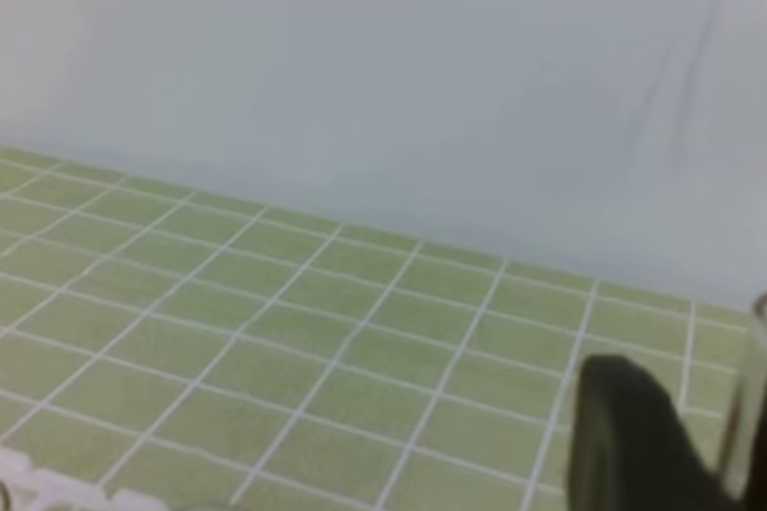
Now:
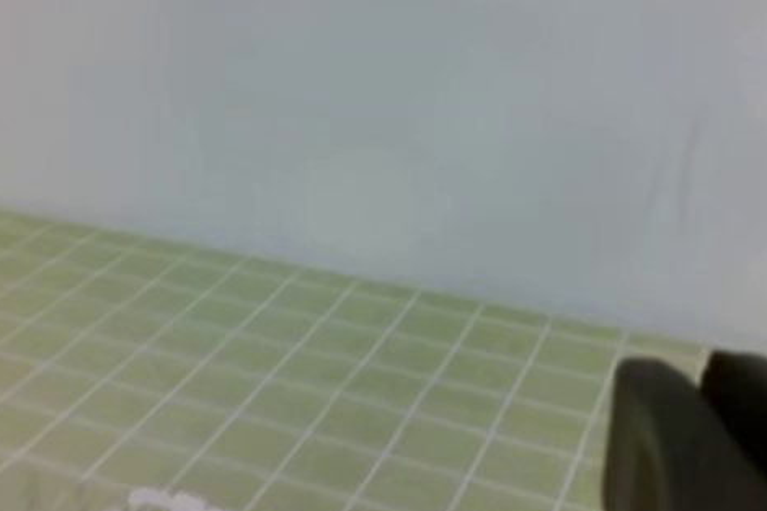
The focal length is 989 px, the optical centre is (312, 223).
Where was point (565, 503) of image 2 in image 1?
[535, 484]
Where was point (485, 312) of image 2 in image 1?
[425, 251]
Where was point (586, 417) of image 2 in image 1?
[554, 375]
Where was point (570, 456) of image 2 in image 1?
[538, 422]
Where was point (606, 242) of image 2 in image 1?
[580, 167]
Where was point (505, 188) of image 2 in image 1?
[460, 95]
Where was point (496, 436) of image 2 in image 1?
[444, 395]
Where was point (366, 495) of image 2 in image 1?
[271, 465]
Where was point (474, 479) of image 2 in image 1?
[415, 448]
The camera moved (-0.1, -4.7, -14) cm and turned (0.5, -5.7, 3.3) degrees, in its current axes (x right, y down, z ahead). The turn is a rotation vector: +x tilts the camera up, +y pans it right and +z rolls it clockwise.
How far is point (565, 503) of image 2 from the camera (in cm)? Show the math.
Match in image 1: (535, 484)
Lens distortion: small
With the camera's turn undone = (535, 484) rotated by (-0.5, 5.7, -3.3) degrees = (657, 484)
Shift in x = 657 - 565 = 92 px
Pixels from centre = 657 - 312 = 345 px
Depth = (focal length * move right - pixels from centre * move ahead) / shift = (989 * (-0.1) - 345 * (-14)) / 92 = (-98.9 - (-4830)) / 92 = 4731.1 / 92 = 51.4 cm
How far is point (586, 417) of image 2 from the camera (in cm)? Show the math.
Match in image 1: (554, 375)
Lens distortion: small
With the camera's turn undone = (554, 375) rotated by (-0.5, 5.7, -3.3) degrees = (671, 371)
Shift in x = 671 - 586 = 85 px
Pixels from centre = 671 - 312 = 359 px
Depth = (focal length * move right - pixels from centre * move ahead) / shift = (989 * (-0.1) - 359 * (-14)) / 85 = (-98.9 - (-5026)) / 85 = 4927.1 / 85 = 58.0 cm
